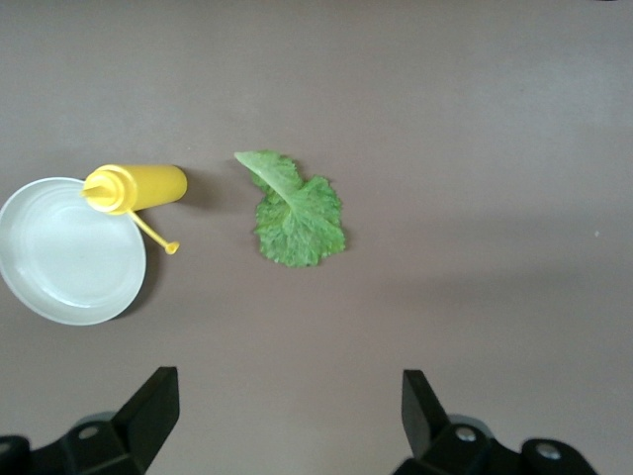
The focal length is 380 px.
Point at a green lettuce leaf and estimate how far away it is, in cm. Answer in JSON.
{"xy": [298, 217], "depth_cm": 47.9}
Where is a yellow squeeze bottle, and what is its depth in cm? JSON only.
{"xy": [115, 188], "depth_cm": 34.7}
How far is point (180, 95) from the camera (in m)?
0.472
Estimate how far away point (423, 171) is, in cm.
48.1
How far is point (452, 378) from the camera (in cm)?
53.7
